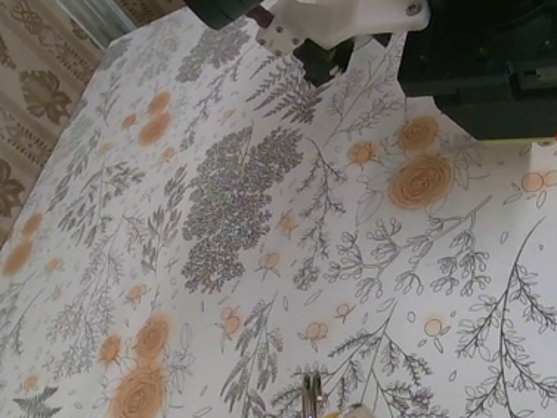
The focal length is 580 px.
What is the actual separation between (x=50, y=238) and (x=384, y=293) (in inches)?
14.39

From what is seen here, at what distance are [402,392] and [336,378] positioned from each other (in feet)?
0.126

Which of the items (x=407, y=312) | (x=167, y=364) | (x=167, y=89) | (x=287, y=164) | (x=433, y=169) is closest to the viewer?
(x=407, y=312)

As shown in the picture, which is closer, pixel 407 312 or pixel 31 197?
pixel 407 312

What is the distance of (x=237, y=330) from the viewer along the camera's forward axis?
349 mm

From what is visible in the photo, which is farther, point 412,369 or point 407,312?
point 407,312

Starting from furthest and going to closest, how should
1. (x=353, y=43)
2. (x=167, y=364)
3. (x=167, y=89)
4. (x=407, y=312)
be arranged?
(x=167, y=89) → (x=167, y=364) → (x=407, y=312) → (x=353, y=43)

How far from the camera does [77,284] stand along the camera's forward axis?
1.565 ft

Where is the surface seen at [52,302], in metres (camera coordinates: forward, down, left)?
(0.483, 0.078, 0.189)

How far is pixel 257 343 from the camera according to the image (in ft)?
1.095

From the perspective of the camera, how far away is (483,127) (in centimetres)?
26.5

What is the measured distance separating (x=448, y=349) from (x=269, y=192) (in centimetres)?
18.6

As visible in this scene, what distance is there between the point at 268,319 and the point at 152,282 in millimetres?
120

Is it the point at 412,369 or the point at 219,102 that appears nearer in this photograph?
the point at 412,369

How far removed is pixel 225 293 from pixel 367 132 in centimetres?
14.4

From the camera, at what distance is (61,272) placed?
0.503 meters

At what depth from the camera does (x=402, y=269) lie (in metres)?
0.310

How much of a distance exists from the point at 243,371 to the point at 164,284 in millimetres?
113

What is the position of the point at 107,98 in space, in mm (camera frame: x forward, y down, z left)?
(673, -124, 194)

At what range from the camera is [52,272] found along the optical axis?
511mm

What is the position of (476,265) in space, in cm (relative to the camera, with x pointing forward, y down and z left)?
(28.6, 2.8, -10.0)

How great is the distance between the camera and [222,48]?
1.929ft

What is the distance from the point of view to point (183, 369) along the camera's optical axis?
35.3cm
